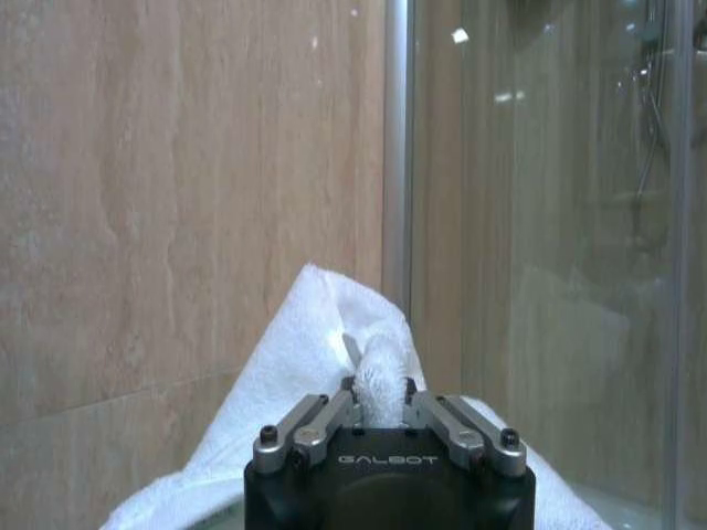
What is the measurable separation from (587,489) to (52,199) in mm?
621

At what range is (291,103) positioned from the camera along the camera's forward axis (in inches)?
18.22

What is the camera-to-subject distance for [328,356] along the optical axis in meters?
0.22

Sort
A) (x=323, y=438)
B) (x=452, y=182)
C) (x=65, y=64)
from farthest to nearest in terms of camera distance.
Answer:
(x=452, y=182) > (x=65, y=64) > (x=323, y=438)

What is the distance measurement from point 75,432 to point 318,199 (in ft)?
1.06

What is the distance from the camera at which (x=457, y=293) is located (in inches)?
22.60

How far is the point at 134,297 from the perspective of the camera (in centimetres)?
32.5

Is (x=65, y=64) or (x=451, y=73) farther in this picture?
(x=451, y=73)

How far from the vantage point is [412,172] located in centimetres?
62.2

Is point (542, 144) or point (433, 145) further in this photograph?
point (433, 145)

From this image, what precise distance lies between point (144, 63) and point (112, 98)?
0.130ft

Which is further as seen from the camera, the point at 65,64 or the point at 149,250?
the point at 149,250

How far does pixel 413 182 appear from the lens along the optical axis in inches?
24.47

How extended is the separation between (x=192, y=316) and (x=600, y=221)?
49.4 centimetres

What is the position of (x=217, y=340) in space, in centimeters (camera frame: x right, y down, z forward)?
(-15.2, 5.9, 38.9)

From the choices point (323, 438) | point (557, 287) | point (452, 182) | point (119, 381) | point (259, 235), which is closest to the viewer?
point (323, 438)

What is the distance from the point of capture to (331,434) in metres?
0.14

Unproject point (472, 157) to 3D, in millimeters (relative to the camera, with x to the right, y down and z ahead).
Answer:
(178, -129, 563)

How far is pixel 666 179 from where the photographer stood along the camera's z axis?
423 mm

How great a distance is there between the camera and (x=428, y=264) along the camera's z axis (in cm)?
60.8

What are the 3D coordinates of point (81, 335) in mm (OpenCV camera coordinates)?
(-227, 41, 295)

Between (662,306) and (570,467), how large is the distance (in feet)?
0.62

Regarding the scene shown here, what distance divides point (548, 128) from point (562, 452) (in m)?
0.33
